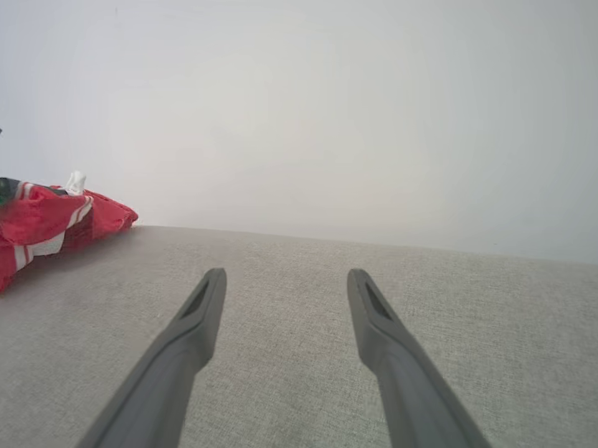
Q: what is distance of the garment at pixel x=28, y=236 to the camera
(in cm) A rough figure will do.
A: The depth is 33cm.
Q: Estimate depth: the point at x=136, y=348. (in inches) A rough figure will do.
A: Looks like 9in.
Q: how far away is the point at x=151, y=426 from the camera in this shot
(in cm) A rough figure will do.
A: It's about 6cm away.
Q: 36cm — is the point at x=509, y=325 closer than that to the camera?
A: yes
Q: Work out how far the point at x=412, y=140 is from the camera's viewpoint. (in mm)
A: That's 446mm.
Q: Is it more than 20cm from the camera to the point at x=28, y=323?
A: yes
